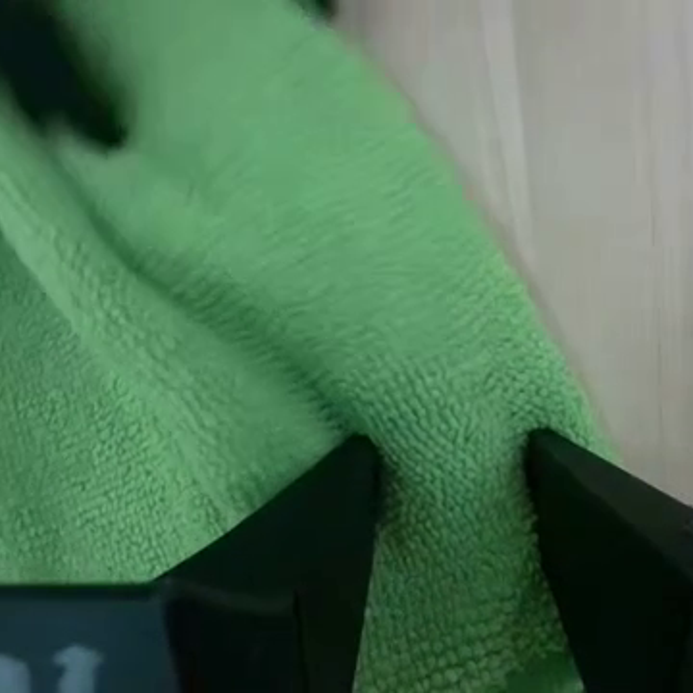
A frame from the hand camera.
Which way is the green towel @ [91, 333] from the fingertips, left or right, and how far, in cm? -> 6.5 centimeters to the left.
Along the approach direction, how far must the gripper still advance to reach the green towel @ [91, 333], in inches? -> 0.4 inches.
